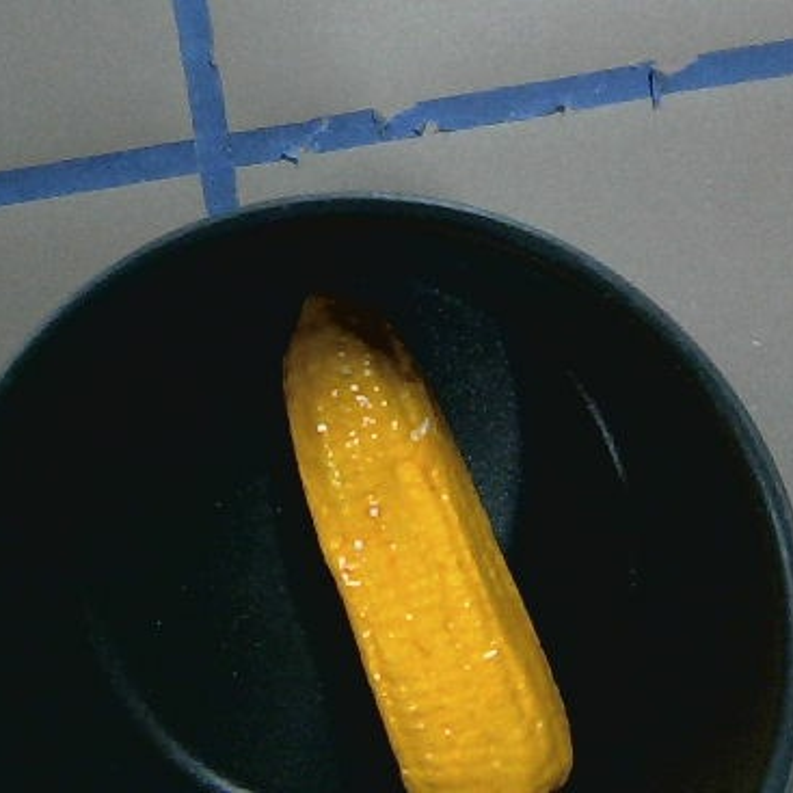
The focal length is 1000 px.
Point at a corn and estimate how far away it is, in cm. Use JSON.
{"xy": [457, 668], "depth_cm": 23.1}
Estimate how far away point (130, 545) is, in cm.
27.8
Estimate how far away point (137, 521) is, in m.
0.278
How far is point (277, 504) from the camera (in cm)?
27.8
